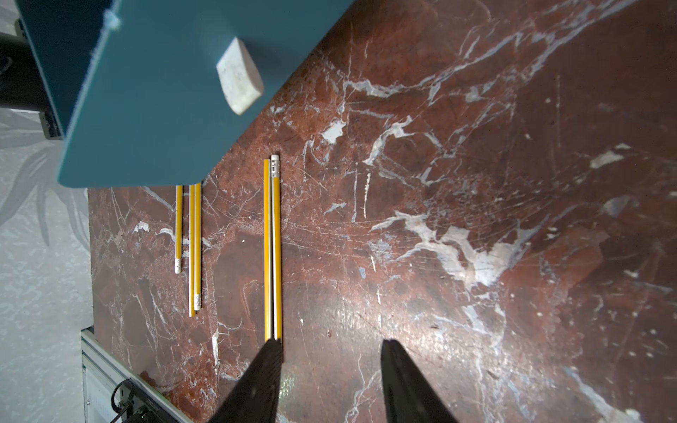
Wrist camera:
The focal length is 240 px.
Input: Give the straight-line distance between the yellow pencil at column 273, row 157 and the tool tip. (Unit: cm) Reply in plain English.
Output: Estimated at 16.5 cm.
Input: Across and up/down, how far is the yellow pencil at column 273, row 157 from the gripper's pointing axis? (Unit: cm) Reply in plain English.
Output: You'd move 5.4 cm left and 3.2 cm up.
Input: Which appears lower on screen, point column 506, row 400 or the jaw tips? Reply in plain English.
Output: Point column 506, row 400 is lower in the picture.
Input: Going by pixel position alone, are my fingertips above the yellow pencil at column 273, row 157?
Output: No.
